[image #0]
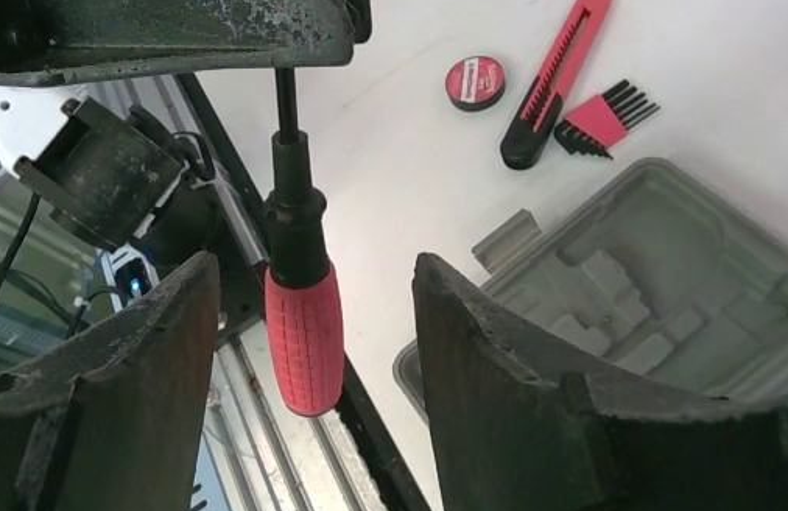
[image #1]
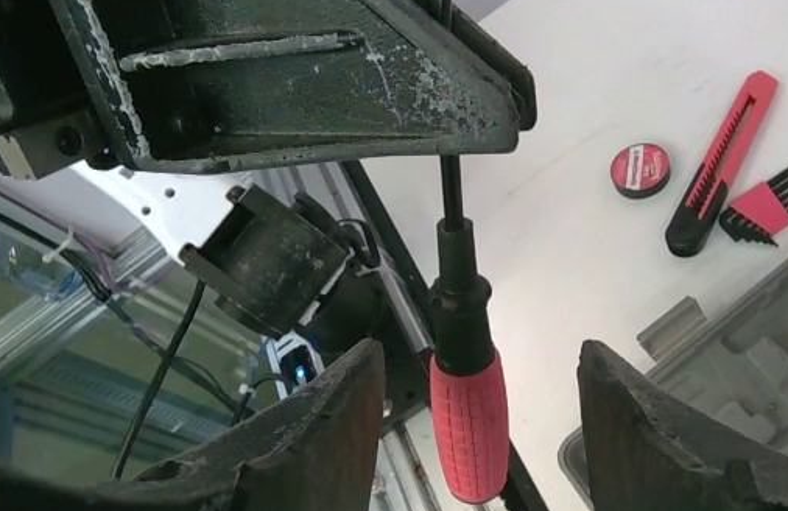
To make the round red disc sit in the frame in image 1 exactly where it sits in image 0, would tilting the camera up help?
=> no
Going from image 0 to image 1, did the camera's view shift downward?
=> no
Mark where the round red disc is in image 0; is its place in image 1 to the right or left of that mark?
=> right
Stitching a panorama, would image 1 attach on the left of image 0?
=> yes
